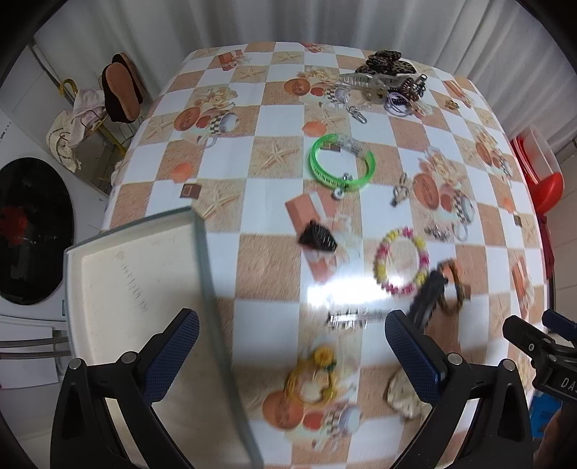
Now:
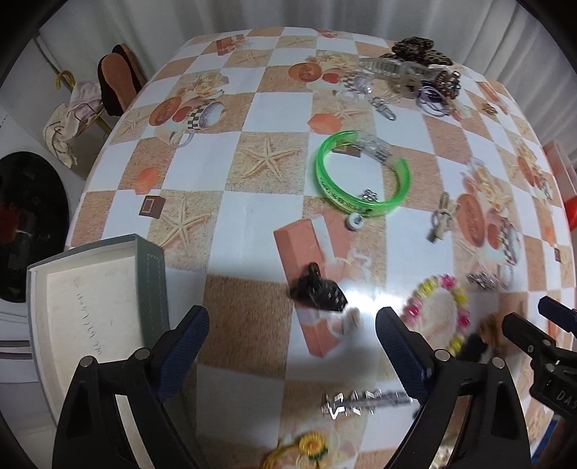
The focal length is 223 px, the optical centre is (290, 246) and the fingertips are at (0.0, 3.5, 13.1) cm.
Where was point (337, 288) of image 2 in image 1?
[329, 234]
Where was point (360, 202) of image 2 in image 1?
[341, 181]
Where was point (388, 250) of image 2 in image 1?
[362, 212]
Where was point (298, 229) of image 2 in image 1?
[301, 200]
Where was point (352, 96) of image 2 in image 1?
[333, 106]
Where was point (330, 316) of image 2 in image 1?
[326, 255]
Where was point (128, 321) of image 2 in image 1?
[177, 276]
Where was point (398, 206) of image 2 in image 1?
[367, 183]
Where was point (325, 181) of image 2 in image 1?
[317, 168]
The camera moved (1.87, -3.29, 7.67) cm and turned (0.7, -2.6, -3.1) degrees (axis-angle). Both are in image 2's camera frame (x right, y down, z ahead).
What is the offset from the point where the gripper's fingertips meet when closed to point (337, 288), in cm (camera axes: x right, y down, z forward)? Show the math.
Match in image 1: (329, 234)
Lens distortion: small
With the camera's turn undone = (329, 234) rotated by (-0.7, 2.6, 3.1) degrees = (340, 239)
Parallax in y = 239 - 288 = -49 px
Pixels from centre = 239 - 246 = -7 px
Depth = (focal length * move down - pixels from centre * move ahead) / parallax = (223 * (-3.29) - (-7) * 7.67) / (-49) = (-733.67 - (-53.69)) / (-49) = -679.98 / (-49) = 13.9 cm
Right of the camera = (x - centre x) * depth / focal length = (337 - 290) * 13.9 / 223 = 2.9 cm
Down from the camera = (y - centre y) * depth / focal length = (288 - 246) * 13.9 / 223 = 2.6 cm
Offset = (right, down, depth) - fingertips = (2.9, 2.6, 13.9) - (0.0, 3.5, 13.1) = (2.9, -0.9, 0.8) cm
Between the fingers? maybe
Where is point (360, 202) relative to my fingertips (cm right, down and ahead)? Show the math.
Match in image 1: (341, 181)
Lens distortion: too large to triangulate
Depth by eye ~ 14.4 cm
Right of the camera ~ 4.7 cm
Down from the camera ~ -3.0 cm
Offset = (right, down, depth) - fingertips = (4.7, -3.0, 14.4) - (0.0, 3.5, 13.1) = (4.7, -6.5, 1.3) cm
Between the fingers? no
